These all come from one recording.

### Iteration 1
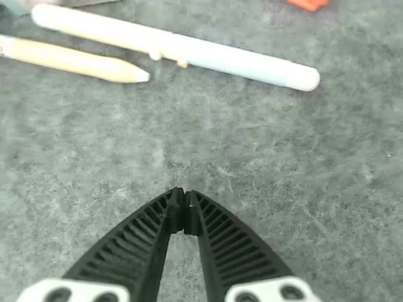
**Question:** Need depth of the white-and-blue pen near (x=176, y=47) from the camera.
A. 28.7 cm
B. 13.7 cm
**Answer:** B.

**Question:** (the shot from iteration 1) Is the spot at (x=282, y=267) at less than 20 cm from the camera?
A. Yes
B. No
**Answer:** A.


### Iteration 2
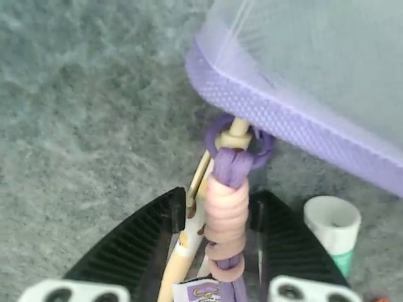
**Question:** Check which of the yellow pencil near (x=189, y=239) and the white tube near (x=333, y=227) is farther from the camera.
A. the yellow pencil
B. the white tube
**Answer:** A.

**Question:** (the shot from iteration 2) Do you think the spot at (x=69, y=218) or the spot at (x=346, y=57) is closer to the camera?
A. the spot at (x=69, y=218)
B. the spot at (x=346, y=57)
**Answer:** B.

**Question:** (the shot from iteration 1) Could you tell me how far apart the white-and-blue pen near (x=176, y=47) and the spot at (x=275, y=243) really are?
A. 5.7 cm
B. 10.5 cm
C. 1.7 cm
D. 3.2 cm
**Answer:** B.


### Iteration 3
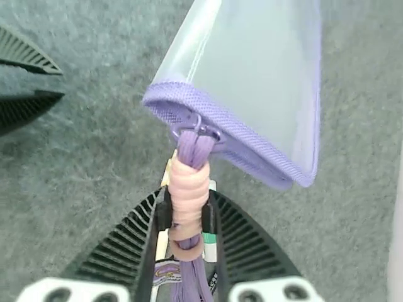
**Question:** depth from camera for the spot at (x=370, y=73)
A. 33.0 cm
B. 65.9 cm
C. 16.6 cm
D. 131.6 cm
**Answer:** A.

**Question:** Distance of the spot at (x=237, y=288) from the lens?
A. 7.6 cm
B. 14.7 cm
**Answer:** A.

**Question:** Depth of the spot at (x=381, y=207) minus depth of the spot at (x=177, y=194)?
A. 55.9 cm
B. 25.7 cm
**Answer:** B.


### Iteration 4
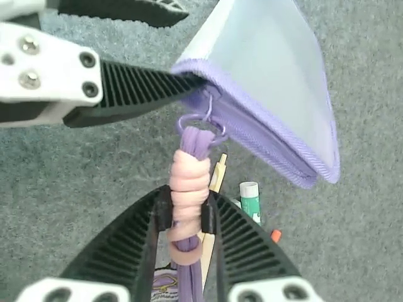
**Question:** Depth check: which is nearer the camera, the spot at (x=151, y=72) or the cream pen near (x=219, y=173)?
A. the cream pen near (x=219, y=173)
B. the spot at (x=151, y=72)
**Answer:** B.


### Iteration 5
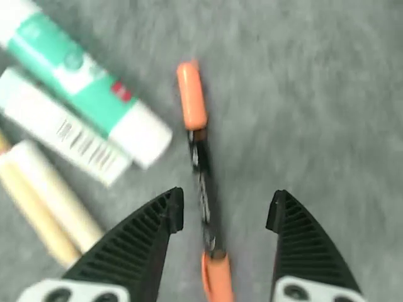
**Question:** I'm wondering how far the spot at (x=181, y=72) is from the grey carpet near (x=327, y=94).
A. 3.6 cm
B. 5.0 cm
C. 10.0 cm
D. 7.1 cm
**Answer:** D.

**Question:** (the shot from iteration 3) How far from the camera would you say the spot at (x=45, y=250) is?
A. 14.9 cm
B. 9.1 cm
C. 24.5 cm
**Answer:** C.

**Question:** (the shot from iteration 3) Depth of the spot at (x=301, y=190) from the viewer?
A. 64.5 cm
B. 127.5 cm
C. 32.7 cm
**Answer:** C.


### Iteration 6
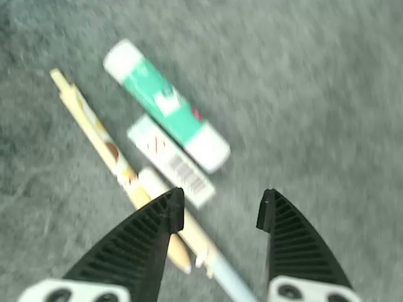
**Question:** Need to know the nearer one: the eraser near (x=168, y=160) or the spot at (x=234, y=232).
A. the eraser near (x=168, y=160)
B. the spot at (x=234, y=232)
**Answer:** A.

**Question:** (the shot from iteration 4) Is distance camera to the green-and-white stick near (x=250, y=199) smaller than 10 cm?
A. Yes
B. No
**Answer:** B.

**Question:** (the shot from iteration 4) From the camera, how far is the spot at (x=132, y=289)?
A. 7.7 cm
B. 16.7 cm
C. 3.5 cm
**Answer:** A.

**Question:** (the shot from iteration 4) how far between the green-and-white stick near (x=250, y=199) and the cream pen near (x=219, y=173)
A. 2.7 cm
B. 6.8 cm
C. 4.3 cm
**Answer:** C.

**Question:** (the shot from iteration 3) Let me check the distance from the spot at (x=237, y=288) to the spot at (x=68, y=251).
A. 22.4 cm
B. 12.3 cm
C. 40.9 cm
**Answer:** A.

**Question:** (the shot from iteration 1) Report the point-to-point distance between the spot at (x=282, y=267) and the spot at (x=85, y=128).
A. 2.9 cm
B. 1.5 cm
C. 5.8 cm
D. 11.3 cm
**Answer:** D.

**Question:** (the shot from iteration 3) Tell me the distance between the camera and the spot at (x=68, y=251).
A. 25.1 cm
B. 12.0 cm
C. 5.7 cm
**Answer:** A.

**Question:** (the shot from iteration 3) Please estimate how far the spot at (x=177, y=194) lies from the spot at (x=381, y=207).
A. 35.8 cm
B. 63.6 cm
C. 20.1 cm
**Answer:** A.

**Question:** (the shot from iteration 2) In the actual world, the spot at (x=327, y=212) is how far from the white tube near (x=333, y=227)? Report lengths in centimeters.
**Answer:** 0.7 cm.

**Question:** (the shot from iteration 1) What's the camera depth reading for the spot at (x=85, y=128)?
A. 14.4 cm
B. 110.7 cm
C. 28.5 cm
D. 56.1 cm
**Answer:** A.

